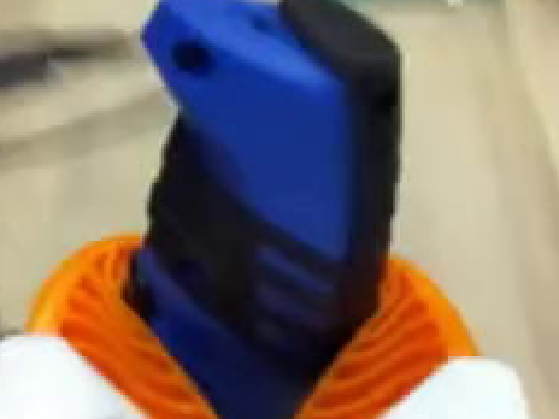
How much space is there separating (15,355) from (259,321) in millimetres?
50

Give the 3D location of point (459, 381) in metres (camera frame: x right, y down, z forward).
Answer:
(0.026, 0.026, 0.132)

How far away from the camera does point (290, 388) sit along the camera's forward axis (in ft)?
0.545

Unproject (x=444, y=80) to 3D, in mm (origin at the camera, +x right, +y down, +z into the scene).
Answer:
(132, -104, 723)

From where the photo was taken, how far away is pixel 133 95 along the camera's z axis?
28.66 inches

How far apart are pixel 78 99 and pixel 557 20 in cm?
41.0

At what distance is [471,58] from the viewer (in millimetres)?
738

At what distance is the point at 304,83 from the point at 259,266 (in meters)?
0.036

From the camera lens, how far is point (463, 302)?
0.588 metres

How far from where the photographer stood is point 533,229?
2.044 feet

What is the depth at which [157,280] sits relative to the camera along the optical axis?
0.168 m

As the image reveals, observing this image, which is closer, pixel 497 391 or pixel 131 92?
pixel 497 391

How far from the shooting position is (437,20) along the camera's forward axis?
76.9 cm

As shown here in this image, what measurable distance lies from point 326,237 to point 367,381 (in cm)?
2.8

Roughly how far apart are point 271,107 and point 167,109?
1.887 ft

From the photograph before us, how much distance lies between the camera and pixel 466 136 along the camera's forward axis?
2.239ft

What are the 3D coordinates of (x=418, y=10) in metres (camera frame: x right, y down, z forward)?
(0.120, -0.174, 0.780)

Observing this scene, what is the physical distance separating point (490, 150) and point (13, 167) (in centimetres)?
36.7

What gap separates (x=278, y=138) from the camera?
15.0cm

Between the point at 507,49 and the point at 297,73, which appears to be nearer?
the point at 297,73
